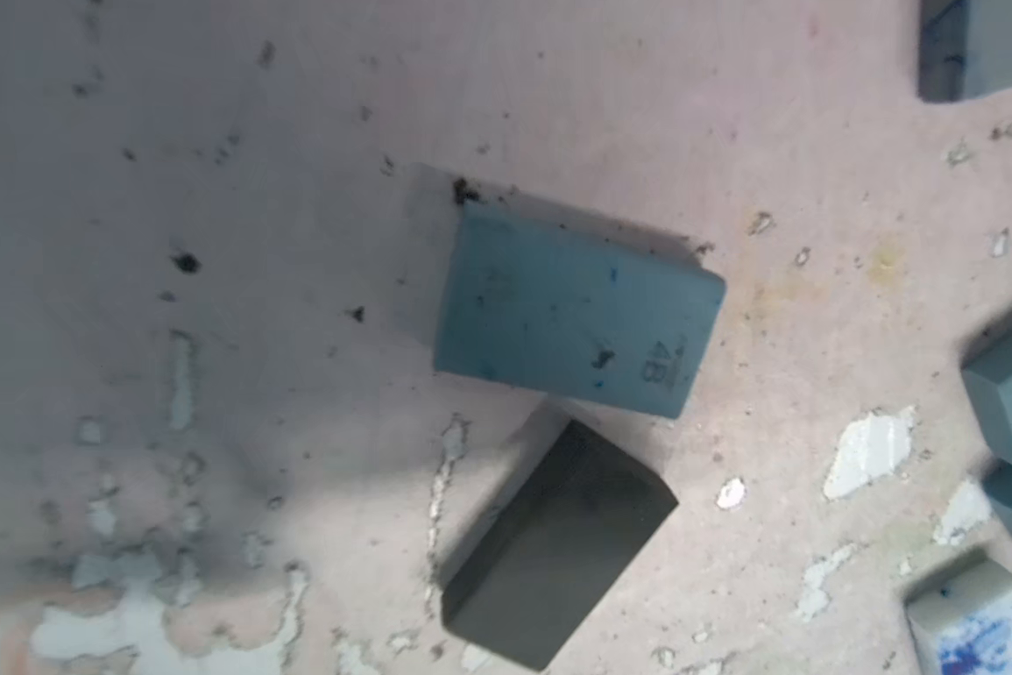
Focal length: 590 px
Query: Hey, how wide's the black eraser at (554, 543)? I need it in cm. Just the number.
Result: 2.7
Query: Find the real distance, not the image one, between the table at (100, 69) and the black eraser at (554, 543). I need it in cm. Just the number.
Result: 9.3
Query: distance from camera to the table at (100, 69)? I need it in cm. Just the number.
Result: 7.5
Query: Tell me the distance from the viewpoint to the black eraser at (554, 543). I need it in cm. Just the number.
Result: 10.6
